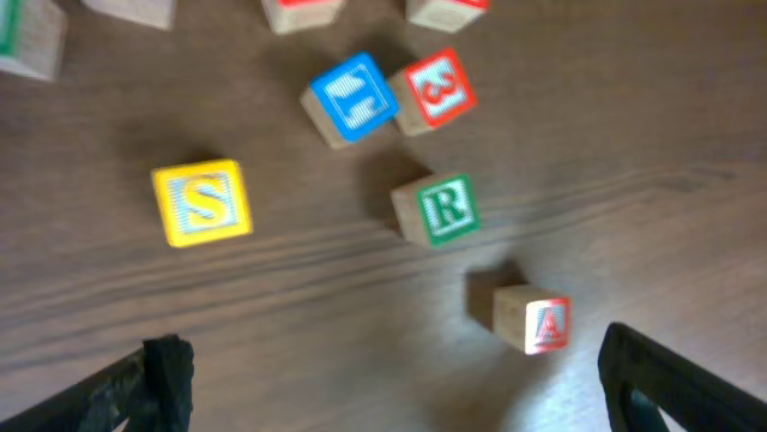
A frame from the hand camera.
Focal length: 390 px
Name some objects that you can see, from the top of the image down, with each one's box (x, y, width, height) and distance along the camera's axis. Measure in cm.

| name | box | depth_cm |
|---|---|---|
| blue letter block | [312, 53, 87, 90] | 17.4 |
| yellow letter block | [152, 160, 100, 87] | 15.8 |
| green letter block | [417, 174, 64, 73] | 19.4 |

